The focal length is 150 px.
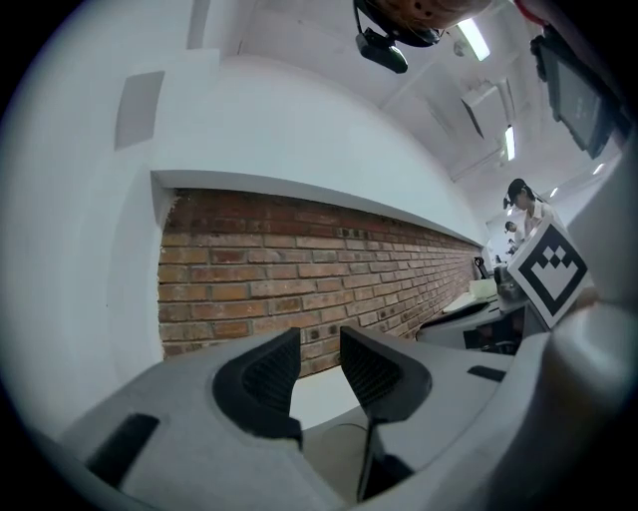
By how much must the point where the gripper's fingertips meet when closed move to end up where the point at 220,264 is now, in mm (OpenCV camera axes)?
(-321, -20, 320)

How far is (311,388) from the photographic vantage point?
0.368 meters

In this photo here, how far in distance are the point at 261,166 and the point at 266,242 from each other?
257mm

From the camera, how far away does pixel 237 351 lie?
0.226ft

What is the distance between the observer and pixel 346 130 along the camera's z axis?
0.728 metres

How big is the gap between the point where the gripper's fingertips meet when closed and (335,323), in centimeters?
49.4

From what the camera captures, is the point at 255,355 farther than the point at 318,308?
No

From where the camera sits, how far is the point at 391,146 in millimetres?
992

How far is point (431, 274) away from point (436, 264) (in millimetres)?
175

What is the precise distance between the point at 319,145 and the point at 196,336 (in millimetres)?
838

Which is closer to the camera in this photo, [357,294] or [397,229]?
[357,294]

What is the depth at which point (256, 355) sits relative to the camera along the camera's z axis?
68mm

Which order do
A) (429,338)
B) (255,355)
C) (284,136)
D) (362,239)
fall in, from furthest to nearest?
(362,239), (284,136), (429,338), (255,355)

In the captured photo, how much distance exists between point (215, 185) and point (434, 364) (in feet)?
1.960

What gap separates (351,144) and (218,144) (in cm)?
64.3

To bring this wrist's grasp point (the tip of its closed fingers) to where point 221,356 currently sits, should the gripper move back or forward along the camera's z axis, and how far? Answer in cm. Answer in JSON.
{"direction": "back", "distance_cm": 4.8}

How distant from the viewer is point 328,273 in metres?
0.601

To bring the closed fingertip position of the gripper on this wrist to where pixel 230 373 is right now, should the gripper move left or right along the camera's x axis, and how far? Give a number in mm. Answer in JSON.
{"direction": "left", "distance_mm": 47}

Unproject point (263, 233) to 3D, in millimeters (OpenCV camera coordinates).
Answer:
(-201, -78, 525)

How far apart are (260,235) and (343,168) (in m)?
0.447

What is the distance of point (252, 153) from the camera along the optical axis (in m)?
0.415

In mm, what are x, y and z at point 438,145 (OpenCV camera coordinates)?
(2068, -1899, 1847)

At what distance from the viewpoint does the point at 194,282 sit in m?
0.379

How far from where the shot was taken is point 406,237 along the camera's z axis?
957 millimetres

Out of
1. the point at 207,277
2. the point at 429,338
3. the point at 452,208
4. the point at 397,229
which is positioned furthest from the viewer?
the point at 452,208

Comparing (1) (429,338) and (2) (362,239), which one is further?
(2) (362,239)

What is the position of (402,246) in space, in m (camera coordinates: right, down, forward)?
(0.540, -0.055, 0.901)
